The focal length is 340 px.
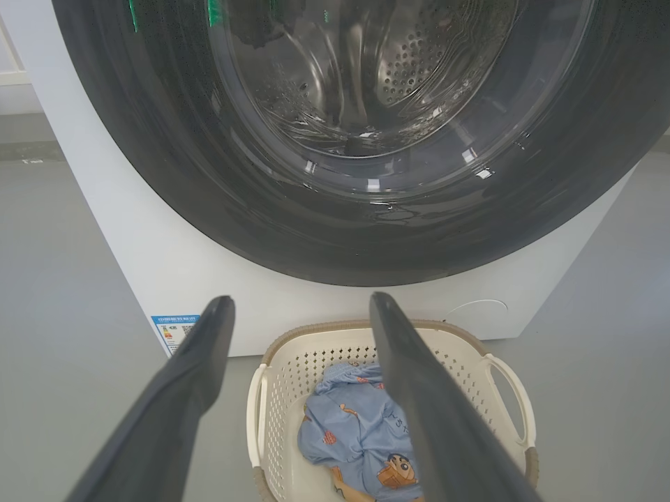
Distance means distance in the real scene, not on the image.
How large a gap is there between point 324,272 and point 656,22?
0.34 metres

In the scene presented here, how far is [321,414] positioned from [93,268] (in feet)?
1.83

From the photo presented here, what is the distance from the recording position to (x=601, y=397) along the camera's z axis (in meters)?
0.55

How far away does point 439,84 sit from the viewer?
0.35 m

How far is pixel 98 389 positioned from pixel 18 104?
102.9 cm

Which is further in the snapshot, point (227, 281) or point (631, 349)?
point (631, 349)

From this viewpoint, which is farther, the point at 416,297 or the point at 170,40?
the point at 416,297

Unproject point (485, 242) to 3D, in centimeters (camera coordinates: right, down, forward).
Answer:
(15.5, -0.8, 37.1)

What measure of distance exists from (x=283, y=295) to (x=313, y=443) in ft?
0.61

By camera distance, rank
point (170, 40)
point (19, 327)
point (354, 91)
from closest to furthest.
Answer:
point (170, 40)
point (354, 91)
point (19, 327)

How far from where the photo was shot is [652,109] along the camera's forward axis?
0.28 m

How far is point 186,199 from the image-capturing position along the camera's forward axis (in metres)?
0.31

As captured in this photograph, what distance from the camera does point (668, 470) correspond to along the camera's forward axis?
47.8 cm

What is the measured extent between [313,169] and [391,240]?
0.358 ft

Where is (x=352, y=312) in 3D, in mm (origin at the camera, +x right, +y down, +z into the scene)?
(23, 86, 492)

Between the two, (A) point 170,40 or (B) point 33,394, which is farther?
(B) point 33,394

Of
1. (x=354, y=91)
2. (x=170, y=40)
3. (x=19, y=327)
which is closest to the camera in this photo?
(x=170, y=40)

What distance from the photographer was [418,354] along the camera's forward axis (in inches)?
3.39

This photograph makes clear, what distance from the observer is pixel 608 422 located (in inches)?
20.66

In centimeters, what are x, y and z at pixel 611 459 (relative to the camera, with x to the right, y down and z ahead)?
(37.8, 28.5, 48.8)

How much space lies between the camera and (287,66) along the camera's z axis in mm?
314

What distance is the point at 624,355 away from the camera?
1.997 ft

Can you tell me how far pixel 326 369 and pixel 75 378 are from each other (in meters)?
0.40
